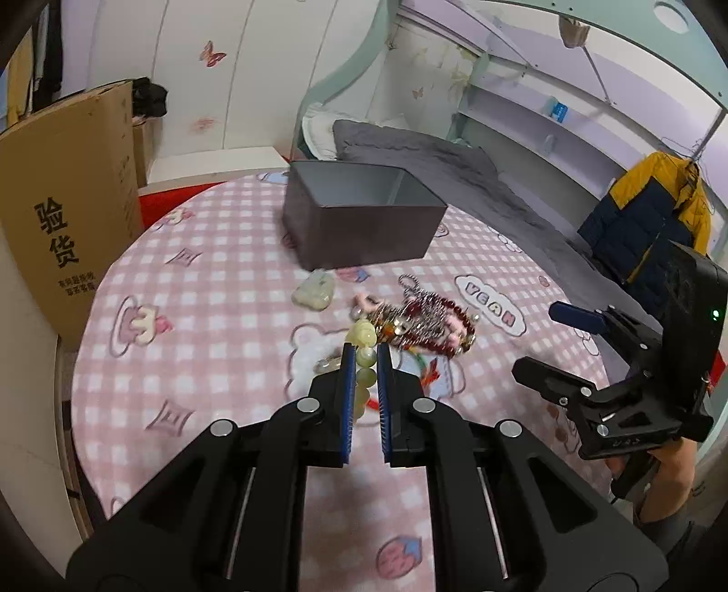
Pixel (348,127) is how far from the camera? -> Around 116.8 centimeters.
I need to know which is nearer the camera, the pale jade pendant at (314,292) or pixel (401,270). -> It's the pale jade pendant at (314,292).
How far is pixel (420,375) from the pale jade pendant at (314,292)? -> Roughly 10.3 centimeters in a straight line.
Tell me the distance from the camera to the open grey box at (360,219). -> That's 22.5 centimeters.
Depth of pixel (397,112) from the viewer? -> Maybe 149.8 centimeters.
How much further away from here is pixel (420,375) than pixel (261,372)? -> Pixel (420,375) is 3.3 centimeters farther back.
